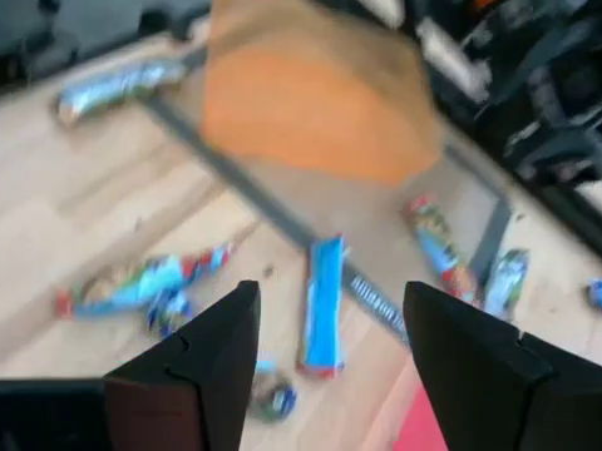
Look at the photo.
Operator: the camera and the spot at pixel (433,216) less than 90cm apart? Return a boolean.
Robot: True
